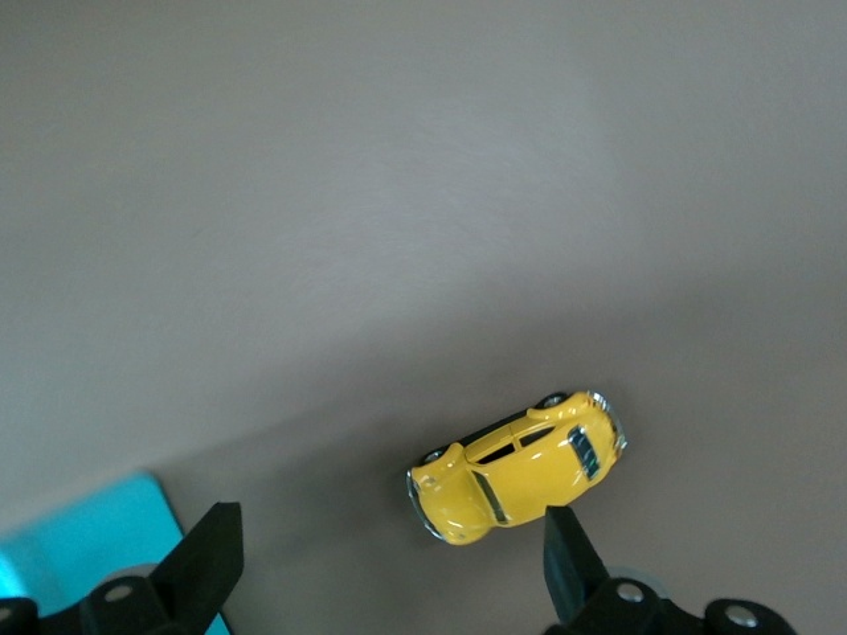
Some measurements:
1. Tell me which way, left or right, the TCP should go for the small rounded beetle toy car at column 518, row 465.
From what I can see, right.
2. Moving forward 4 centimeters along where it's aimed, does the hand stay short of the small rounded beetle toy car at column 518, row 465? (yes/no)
Yes.
